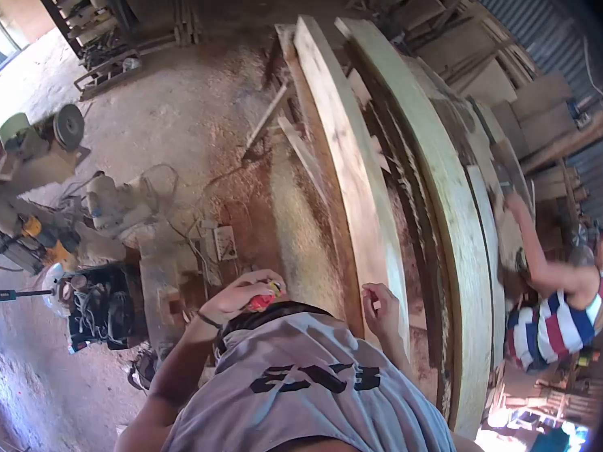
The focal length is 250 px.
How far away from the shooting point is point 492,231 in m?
0.88

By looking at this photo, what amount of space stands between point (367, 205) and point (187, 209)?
115.4 cm

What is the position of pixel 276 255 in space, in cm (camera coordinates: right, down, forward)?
(-14.9, 17.3, 146.0)

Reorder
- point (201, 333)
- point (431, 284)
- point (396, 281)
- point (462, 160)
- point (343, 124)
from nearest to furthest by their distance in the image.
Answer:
point (201, 333) < point (396, 281) < point (343, 124) < point (431, 284) < point (462, 160)

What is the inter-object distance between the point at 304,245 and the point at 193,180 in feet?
2.67

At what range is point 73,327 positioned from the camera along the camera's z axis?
86.3 centimetres

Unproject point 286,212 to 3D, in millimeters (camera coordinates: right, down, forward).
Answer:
(-89, -82, 1522)

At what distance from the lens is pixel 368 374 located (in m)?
0.26

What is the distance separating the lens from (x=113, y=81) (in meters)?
1.41

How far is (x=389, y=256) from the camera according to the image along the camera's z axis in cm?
67.5

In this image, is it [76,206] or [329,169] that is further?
[329,169]

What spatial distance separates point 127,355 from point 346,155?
1.67 m

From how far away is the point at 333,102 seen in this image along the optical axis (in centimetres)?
79.2

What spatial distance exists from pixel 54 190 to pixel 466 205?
2571 mm

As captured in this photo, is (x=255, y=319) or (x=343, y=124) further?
(x=343, y=124)

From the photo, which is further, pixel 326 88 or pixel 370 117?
pixel 370 117

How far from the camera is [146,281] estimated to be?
88.3 centimetres

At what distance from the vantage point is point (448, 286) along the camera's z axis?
0.79 metres

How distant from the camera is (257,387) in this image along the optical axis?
9.39 inches

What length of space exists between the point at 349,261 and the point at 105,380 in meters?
1.77

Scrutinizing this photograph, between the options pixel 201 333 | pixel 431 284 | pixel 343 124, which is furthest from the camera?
pixel 431 284

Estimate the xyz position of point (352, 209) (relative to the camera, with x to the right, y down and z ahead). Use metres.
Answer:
(0.171, -0.055, 0.830)

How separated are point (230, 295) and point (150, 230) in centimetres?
121.8
